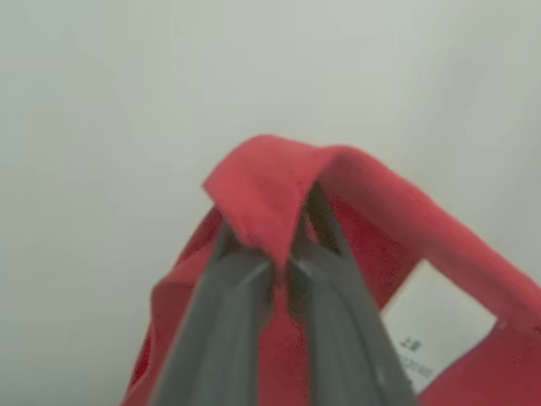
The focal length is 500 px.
[request] From this vantage point, how far off is the plain pale wall at pixel (11, 33)?
a. 380 mm b. 174 mm c. 1813 mm d. 831 mm
[reply] a.
[request] I need to know if pixel (107, 156) is closer than 370 mm to the camera.
a. No b. Yes
[reply] a.
[request] Checking: how far is pixel (386, 86) from my camera right now?
a. 618 mm b. 420 mm c. 910 mm
[reply] a.
[request] Checking: how far is pixel (108, 82) from my camera right now?
a. 443 mm b. 712 mm
[reply] a.
[request] depth of pixel (54, 114)
a. 235 mm b. 430 mm
[reply] b.
[request] please estimate depth for pixel (53, 12)
a. 1720 mm b. 819 mm c. 390 mm
[reply] c.
[request] What's the z-distance of pixel (63, 109) from the camera?
a. 887 mm b. 102 mm c. 210 mm d. 432 mm
[reply] d.
[request] Would pixel (489, 34) be more than 1500 mm from the camera in this shot?
a. No b. Yes
[reply] a.
